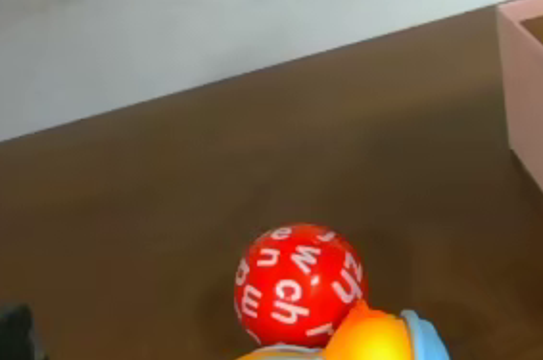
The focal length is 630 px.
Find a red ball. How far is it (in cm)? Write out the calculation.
Position in the image: (300, 284)
Edge pixels: (235, 285), (365, 285)
Span in pixels = 365 - 235 = 130 px
True span: about 6.0 cm
Depth = focal length * true span / span in pixels = 630 * 6.0 / 130 = 29.1 cm
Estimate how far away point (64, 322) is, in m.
0.367
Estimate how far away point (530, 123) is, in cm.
36.5
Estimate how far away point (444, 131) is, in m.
0.458
